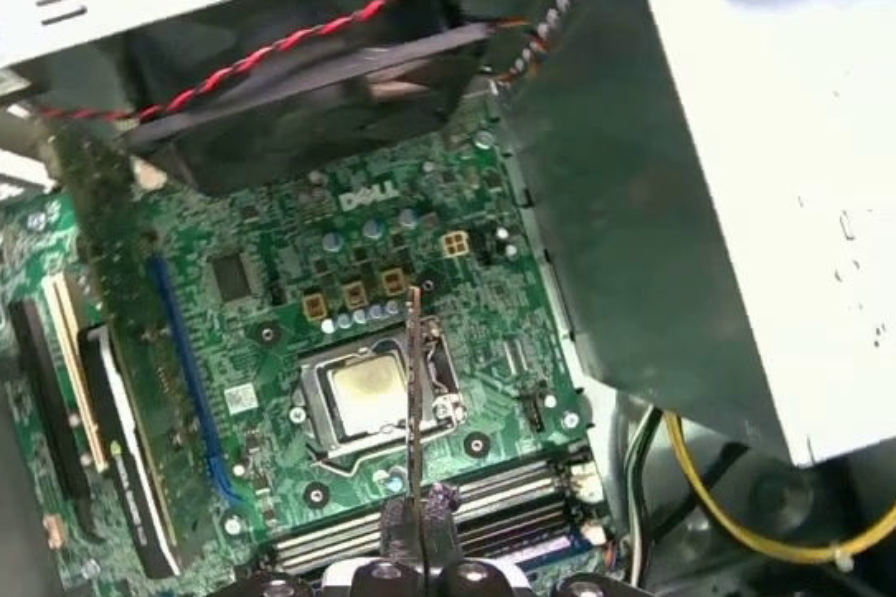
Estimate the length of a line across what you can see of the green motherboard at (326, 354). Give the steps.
Real size ≈ 24.6 cm
Edges: (9, 398), (554, 324)
Size in the image = √((554 − 9)² + (398 − 324)²) = 550 px
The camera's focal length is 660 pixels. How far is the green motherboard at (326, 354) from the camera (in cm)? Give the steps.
Depth = focal length × real size ÷ size in the image = 660 × 24.6 ÷ 550 = 29.5 cm
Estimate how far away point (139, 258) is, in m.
0.267
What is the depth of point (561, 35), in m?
0.211
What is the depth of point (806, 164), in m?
0.155
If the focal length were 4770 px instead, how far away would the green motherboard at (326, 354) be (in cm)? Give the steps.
Depth = focal length × real size ÷ size in the image = 4770 × 24.6 ÷ 550 = 213.3 cm
